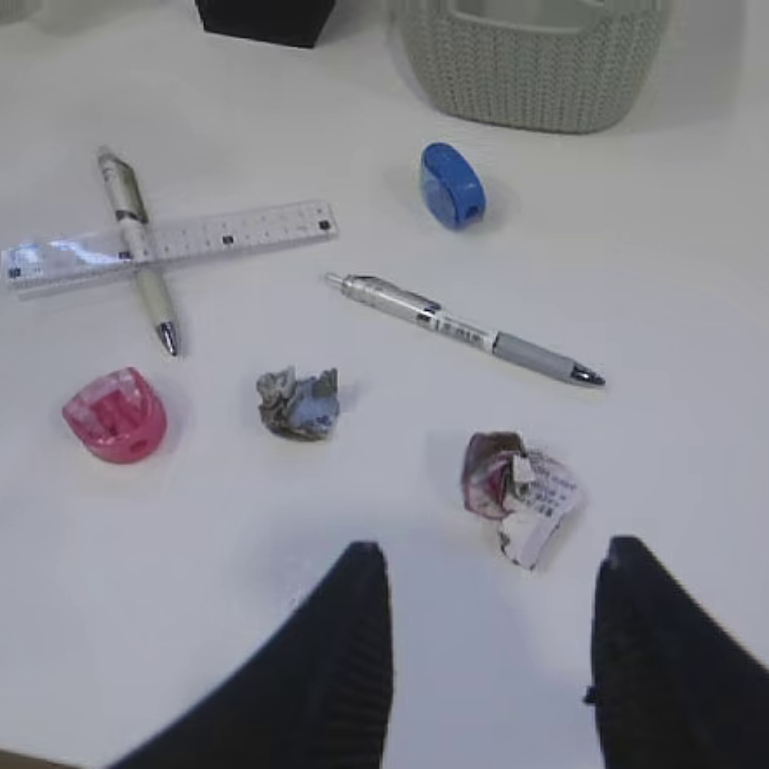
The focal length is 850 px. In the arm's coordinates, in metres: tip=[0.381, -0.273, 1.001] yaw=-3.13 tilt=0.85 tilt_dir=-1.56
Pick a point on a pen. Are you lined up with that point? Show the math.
Pen: at (371, 291)
Where the gripper would land if lowered vertically: (479, 699)
Offset right in the picture ≈ -0.053 m
Offset up in the picture ≈ 0.192 m
Picture right, in the arm's axes = (cos(yaw), sin(yaw)) = (cos(-3.13), sin(-3.13)) = (-1.000, -0.012)
Picture up, in the arm's axes = (-sin(yaw), cos(yaw)) = (0.012, -1.000)
Move = offset right × picture right + offset up × picture up = -0.053 × (-1.000, -0.012) + 0.192 × (0.012, -1.000) = (0.055, -0.191) m
Target = tip + move = (0.381, -0.273) + (0.055, -0.191) = (0.436, -0.464) m
Distance to move = √(0.055² + (-0.191)²) = 0.199 m
Lined up (within 0.02 m)? 0.199 ≥ 0.02, so no
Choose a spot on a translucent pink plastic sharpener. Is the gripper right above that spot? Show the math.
Translucent pink plastic sharpener: at (115, 416)
Where the gripper would land if lowered vertically: (479, 699)
Offset right in the picture ≈ -0.161 m
Offset up in the picture ≈ 0.120 m
Picture right, in the arm's axes = (cos(yaw), sin(yaw)) = (cos(-3.13), sin(-3.13)) = (-1.000, -0.012)
Picture up, in the arm's axes = (-sin(yaw), cos(yaw)) = (0.012, -1.000)
Move = offset right × picture right + offset up × picture up = -0.161 × (-1.000, -0.012) + 0.120 × (0.012, -1.000) = (0.162, -0.118) m
Target = tip + move = (0.381, -0.273) + (0.162, -0.118) = (0.543, -0.391) m
Distance to move = √(0.162² + (-0.118)²) = 0.200 m
Lined up (within 0.02 m)? 0.200 ≥ 0.02, so no
